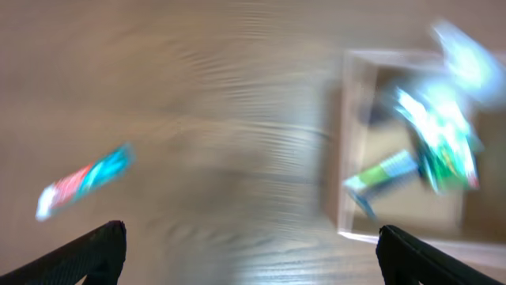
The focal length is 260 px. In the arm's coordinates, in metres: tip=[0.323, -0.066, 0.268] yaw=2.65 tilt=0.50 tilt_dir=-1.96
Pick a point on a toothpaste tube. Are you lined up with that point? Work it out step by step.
Toothpaste tube: pixel (74, 186)
Where the gripper would land: (263, 174)
Gap right in the image ≈ -0.290 m
Gap up in the image ≈ -0.022 m
Image right, in the arm's axes = (cos(yaw), sin(yaw)) = (cos(2.65), sin(2.65)) = (-0.882, 0.472)
Image up, in the arm's axes = (-sin(yaw), cos(yaw)) = (-0.472, -0.882)
Move = gap right · image right + gap up · image up = -0.290 · (-0.882, 0.472) + (-0.022) · (-0.472, -0.882) = (0.266, -0.117) m
Goal = tip + move = (0.323, -0.066) + (0.266, -0.117) = (0.589, -0.183) m
Distance to move = √(0.266² + (-0.117)²) = 0.291 m
Lined up (within 0.02 m)? 0.291 ≥ 0.02, so no
